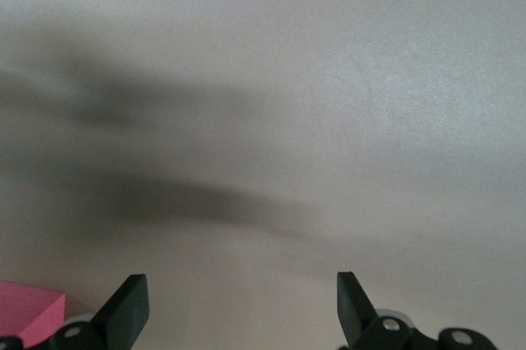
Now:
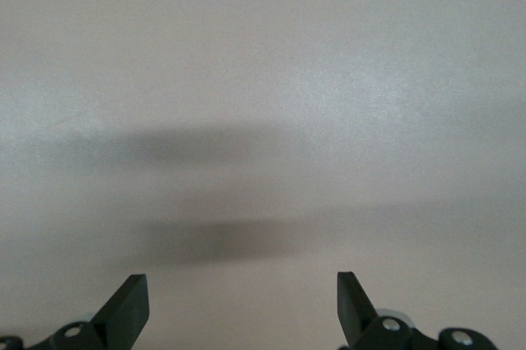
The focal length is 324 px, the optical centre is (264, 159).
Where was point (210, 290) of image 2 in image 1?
[484, 206]
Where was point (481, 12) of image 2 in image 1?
out of view
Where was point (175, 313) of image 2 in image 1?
[434, 221]
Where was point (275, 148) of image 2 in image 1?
out of view
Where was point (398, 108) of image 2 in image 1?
out of view
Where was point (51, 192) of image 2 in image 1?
[354, 44]
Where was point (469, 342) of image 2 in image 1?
on the gripper
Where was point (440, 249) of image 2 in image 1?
out of view
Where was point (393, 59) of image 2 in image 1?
out of view
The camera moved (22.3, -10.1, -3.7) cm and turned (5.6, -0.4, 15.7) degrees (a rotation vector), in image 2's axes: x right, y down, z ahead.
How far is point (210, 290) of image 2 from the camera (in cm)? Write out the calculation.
In image 1: (484, 206)
Lens distortion: small
With the camera's turn undone = (484, 206) rotated by (-5.6, 0.4, -15.7) degrees = (498, 176)
Disparity in x = 498 - 210 = 288 px
Pixels from centre = 498 - 264 = 234 px
Depth = (focal length * move right - pixels from centre * move ahead) / disparity = (324 * 22.3 - 234 * (-3.7)) / 288 = (7225.2 - (-865.8)) / 288 = 8091 / 288 = 28.1 cm
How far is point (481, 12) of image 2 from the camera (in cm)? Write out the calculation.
In image 1: out of view, so can't triangulate
Depth ~ 24.8 cm
